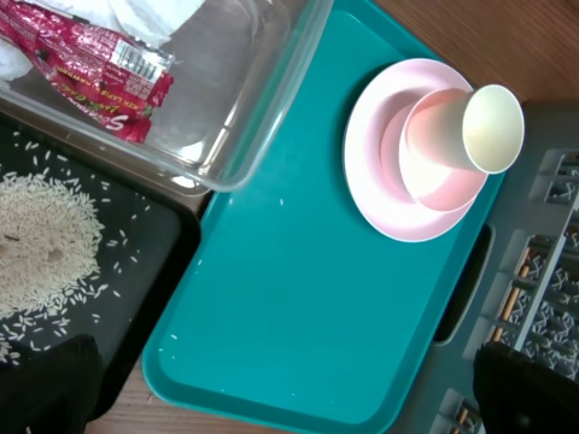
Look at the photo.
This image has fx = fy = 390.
lens-to-spot at x=183, y=140 distance - 0.329 metres
the spot at x=133, y=350 camera distance - 0.333 metres
est. distance the spot at x=291, y=151 to the spot at x=183, y=140 - 0.099 metres
measured distance the spot at x=251, y=251 to the spot at x=322, y=306 - 0.101 metres
the spot at x=209, y=342 distance from viewpoint - 0.367 metres
real distance the spot at x=133, y=350 to the spot at x=209, y=342 - 0.068 metres
the spot at x=291, y=151 camera distance - 0.370 metres
the spot at x=322, y=306 distance from viewpoint - 0.409 metres
